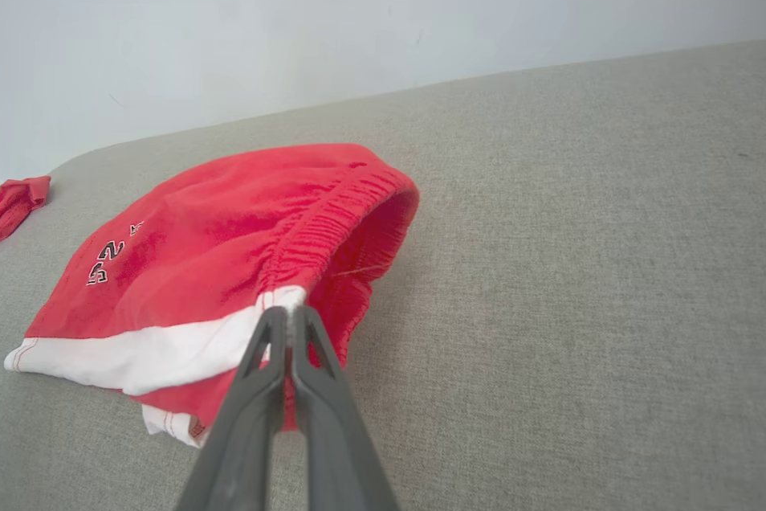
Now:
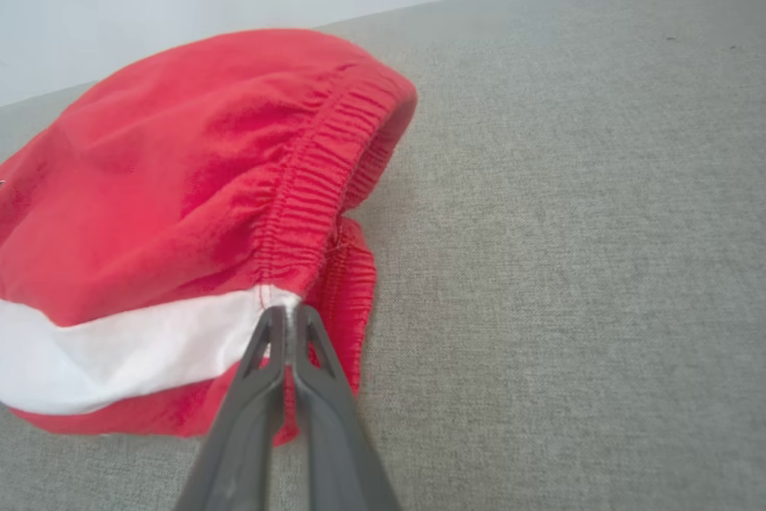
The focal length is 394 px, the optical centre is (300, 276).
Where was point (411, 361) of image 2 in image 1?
[431, 464]
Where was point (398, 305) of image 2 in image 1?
[427, 411]
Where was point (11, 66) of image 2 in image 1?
[124, 105]
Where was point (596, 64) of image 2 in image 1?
[650, 185]
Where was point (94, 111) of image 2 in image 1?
[200, 225]
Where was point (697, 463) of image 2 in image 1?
out of view
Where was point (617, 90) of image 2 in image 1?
[666, 219]
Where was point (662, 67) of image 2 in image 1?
[718, 195]
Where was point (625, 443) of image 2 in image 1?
out of view
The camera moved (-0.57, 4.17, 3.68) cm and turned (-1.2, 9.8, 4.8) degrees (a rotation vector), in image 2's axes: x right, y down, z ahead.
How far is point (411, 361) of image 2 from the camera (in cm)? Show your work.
Same point in image 1: (431, 464)
Lens distortion: small
With the camera's turn undone = (431, 464) rotated by (1.2, -9.8, -4.8) degrees = (373, 438)
Shift in y = 438 - 361 = 77 px
Pixels from centre = 438 - 276 = 162 px
Depth = (focal length × move down - pixels from centre × move ahead) / shift = (394 × 4.17 - 162 × 3.68) / 77 = (1642.98 - 596.16) / 77 = 1046.82 / 77 = 13.6 cm
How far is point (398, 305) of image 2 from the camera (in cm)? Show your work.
Same point in image 1: (427, 411)
Lens distortion: small
With the camera's turn undone = (427, 411) rotated by (1.2, -9.8, -4.8) degrees = (365, 389)
Shift in y = 389 - 305 = 84 px
Pixels from centre = 389 - 276 = 113 px
Depth = (focal length × move down - pixels from centre × move ahead) / shift = (394 × 4.17 - 113 × 3.68) / 84 = (1642.98 - 415.84) / 84 = 1227.14 / 84 = 14.6 cm
